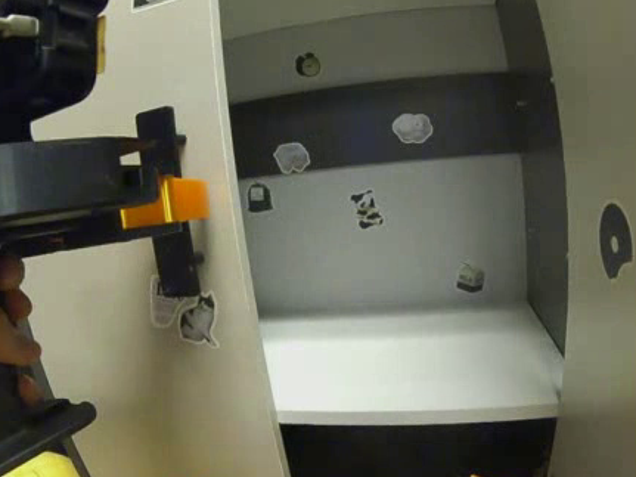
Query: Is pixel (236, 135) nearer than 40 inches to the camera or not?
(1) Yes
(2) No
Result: (1)
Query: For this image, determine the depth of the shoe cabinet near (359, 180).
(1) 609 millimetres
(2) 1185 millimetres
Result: (1)
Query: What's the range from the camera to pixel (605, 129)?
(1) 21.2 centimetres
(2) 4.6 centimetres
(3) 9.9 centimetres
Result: (1)
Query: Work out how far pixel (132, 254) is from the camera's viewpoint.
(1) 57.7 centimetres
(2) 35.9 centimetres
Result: (2)
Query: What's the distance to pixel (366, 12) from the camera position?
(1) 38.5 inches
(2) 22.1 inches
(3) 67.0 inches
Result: (2)
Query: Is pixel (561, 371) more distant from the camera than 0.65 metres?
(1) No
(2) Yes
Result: (1)
